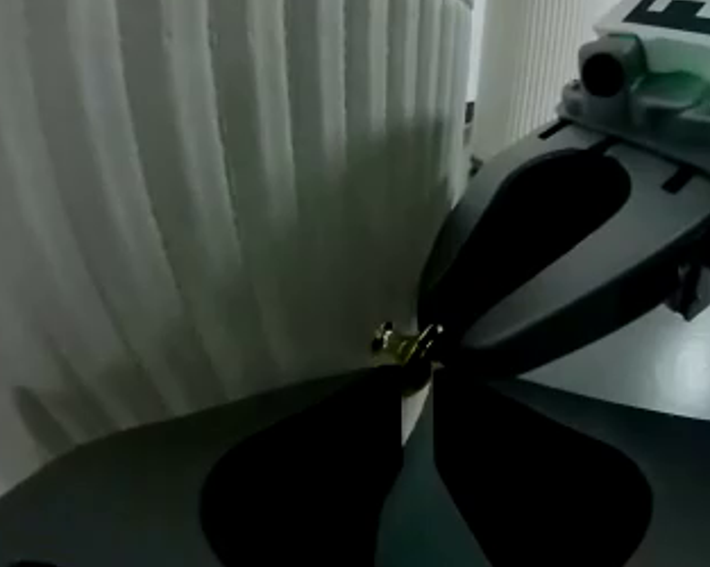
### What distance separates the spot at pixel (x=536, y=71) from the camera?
~48.4 cm

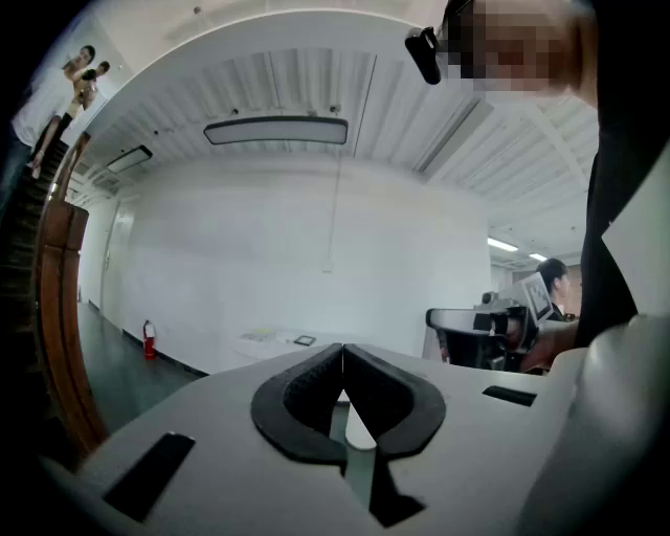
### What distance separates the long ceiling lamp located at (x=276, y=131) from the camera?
~90.1 cm

